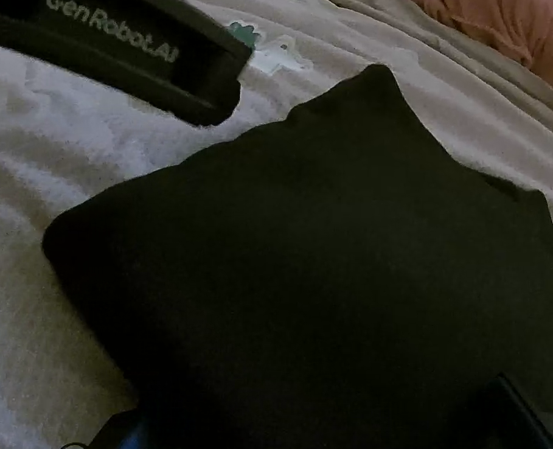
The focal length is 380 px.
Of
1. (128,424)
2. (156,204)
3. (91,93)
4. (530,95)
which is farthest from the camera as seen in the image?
(530,95)

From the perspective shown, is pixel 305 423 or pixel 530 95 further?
pixel 530 95

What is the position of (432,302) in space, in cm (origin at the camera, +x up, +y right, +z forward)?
(-2.5, 5.1, 11.3)

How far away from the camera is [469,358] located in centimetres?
10.2

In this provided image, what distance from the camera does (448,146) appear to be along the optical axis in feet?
0.805

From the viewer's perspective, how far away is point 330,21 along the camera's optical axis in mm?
375

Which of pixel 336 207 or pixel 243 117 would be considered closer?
pixel 336 207

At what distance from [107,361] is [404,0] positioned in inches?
21.82

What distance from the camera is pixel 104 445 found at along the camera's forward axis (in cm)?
7.0

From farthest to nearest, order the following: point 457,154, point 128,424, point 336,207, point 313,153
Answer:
1. point 457,154
2. point 313,153
3. point 336,207
4. point 128,424

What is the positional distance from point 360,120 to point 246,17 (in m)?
0.206

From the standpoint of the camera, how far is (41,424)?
0.262 ft

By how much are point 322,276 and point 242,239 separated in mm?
26

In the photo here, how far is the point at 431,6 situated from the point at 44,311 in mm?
539

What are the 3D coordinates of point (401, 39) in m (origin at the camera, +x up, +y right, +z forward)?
(0.226, 0.138, 0.390)

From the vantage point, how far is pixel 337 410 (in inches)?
3.39

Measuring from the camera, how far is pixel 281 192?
5.31 inches

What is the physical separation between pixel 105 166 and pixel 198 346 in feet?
0.337

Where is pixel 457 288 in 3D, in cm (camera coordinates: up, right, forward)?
(-2.2, 6.5, 12.1)

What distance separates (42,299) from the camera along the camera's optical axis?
10.6cm

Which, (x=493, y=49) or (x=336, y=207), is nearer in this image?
(x=336, y=207)

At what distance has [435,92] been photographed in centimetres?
30.3

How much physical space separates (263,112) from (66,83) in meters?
0.131
